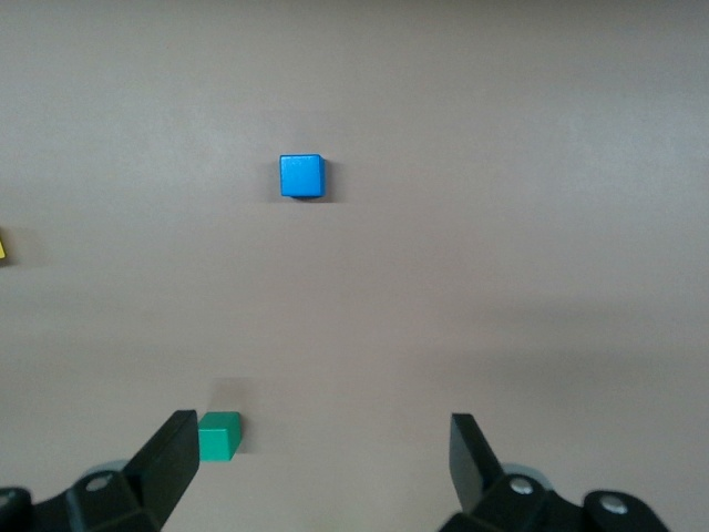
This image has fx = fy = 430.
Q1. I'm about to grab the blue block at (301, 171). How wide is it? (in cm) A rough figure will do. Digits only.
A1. 5

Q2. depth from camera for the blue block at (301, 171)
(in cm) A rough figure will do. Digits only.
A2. 52

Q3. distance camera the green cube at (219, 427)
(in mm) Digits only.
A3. 586

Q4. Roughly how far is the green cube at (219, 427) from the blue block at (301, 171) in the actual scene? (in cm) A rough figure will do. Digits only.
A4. 36

